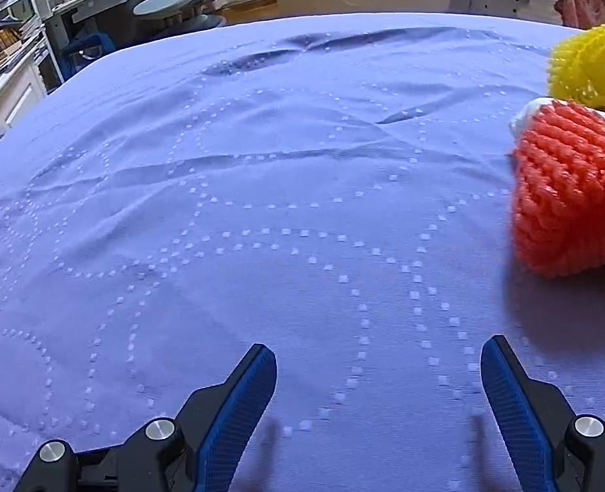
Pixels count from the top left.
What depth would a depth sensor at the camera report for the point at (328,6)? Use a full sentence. The distance from the camera to the point at (328,6) comes out to 153.5 centimetres.
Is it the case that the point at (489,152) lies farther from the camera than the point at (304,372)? Yes
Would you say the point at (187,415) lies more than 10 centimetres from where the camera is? No
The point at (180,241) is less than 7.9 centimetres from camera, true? No
